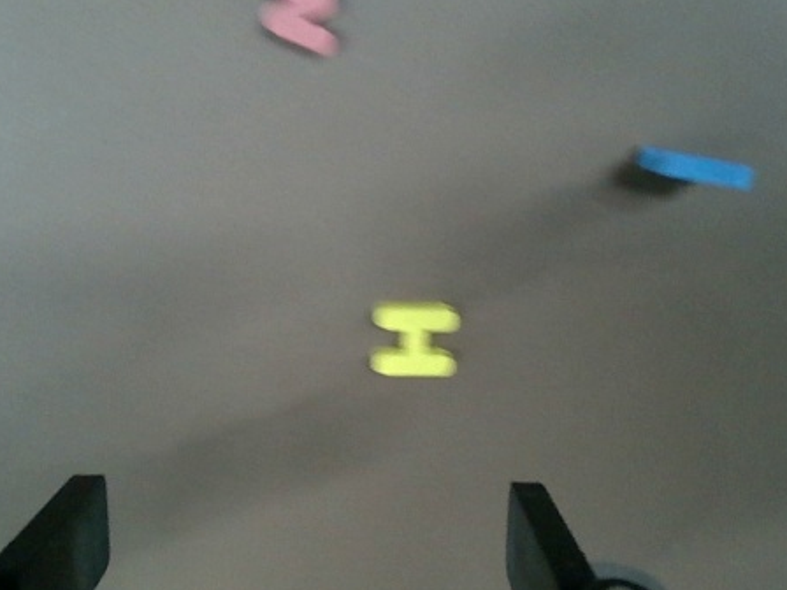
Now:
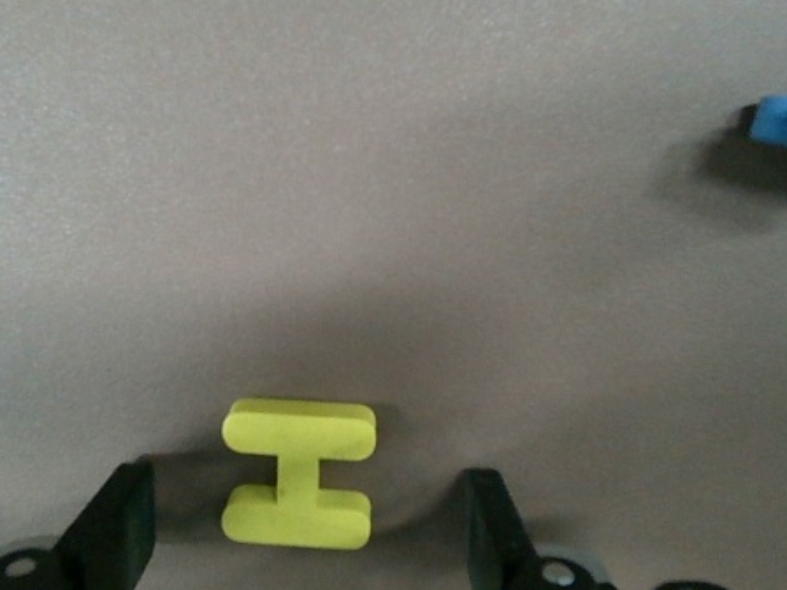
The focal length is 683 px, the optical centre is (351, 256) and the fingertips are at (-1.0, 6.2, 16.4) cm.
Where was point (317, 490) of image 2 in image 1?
[425, 347]
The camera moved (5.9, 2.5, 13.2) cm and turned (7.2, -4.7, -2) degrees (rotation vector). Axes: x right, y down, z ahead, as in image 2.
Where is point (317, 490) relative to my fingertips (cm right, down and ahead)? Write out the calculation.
In image 1: (425, 347)
Lens distortion: small
Corrected for the turn = (425, 347) rotated by (-7.2, 4.7, 2) degrees = (480, 442)
Parallax in x = 480 - 317 = 163 px
Pixels from centre = 480 - 351 = 129 px
Depth = (focal length · move right - pixels from centre · move ahead) / parallax = (683 · 5.9 - 129 · 13.2) / 163 = (4029.7 - 1702.8) / 163 = 2326.9 / 163 = 14.3 cm
Right of the camera = (x - centre x) · depth / focal length = (317 - 351) · 14.3 / 683 = -0.7 cm
Down from the camera = (y - centre y) · depth / focal length = (490 - 256) · 14.3 / 683 = 4.9 cm
From the fingertips = (right, down, depth) - fingertips = (-0.7, 4.9, 14.3) - (-1.0, 6.2, 16.4) = (0.3, -1.3, -2.1) cm
Would the fingertips close on that exact spot? maybe
